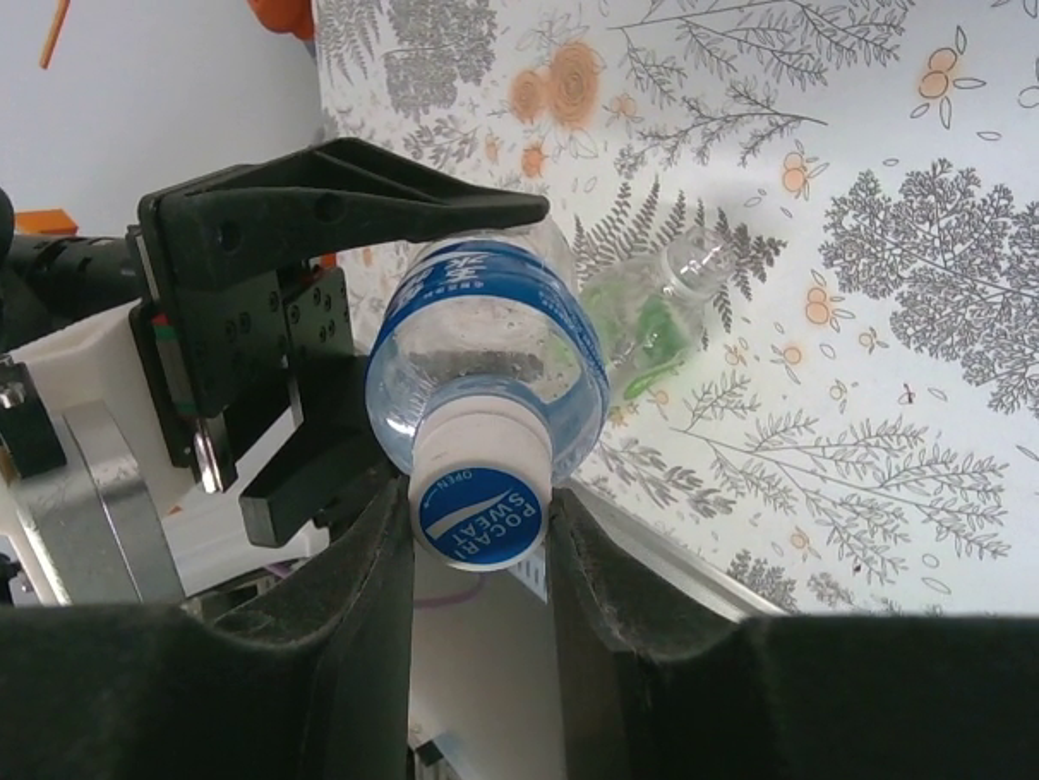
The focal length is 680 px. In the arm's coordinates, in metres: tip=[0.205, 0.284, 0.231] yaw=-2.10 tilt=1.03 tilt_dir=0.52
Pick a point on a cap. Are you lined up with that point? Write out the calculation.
Cap: at (477, 504)
Spot straight below the gripper: (947, 330)
Offset right in the picture ≈ 0.012 m, after correcting for the viewing angle (in raw pixels, the point is left of the landing spot)
Offset up in the picture ≈ 0.008 m, after correcting for the viewing angle (in raw pixels, the point is below the landing spot)
Picture right, in the arm's axes = (cos(yaw), sin(yaw)) = (cos(-2.10), sin(-2.10)) = (-0.505, -0.863)
Picture up, in the arm's axes = (-sin(yaw), cos(yaw)) = (0.863, -0.505)
Move = offset right · picture right + offset up · picture up = 0.012 · (-0.505, -0.863) + 0.008 · (0.863, -0.505) = (0.001, -0.014) m
Target = tip + move = (0.205, 0.284) + (0.001, -0.014) = (0.206, 0.270) m
Distance to move = √(0.001² + (-0.014)²) = 0.014 m
Lined up (within 0.02 m)? 0.014 < 0.02, so yes
